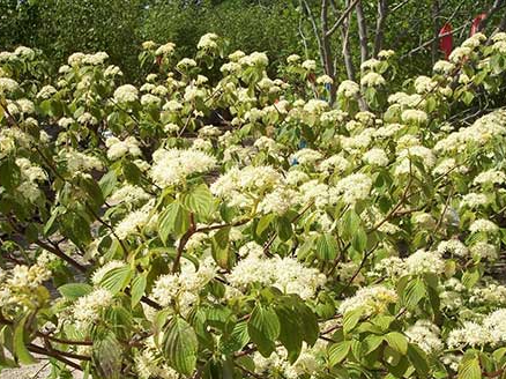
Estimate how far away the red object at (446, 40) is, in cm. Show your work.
Endpoints: (445, 23), (447, 58)
Actual size: about 27.1 cm
Size in pixels = sqrt((447 - 445)^2 + (58 - 23)^2) = 35 px
Focal length: about 650 px
Depth = focal length * actual size / size in pixels = 650 * 27.1 / 35 = 503.3 cm
